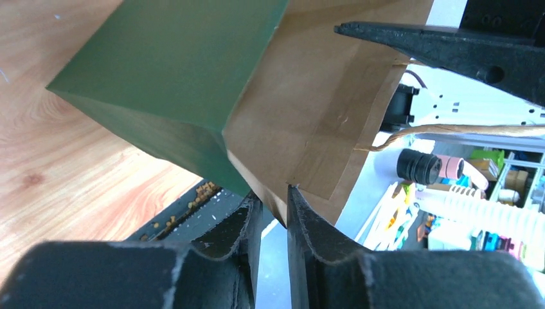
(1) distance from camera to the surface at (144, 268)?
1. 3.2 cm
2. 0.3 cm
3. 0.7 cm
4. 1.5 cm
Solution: 1.
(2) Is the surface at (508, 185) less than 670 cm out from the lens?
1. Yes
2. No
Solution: 1.
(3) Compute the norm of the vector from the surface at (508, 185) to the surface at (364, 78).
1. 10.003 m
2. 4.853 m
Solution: 2.
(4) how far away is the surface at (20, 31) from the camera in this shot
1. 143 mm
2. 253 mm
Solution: 2.
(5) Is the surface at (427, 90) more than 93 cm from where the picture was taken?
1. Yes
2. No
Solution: 2.
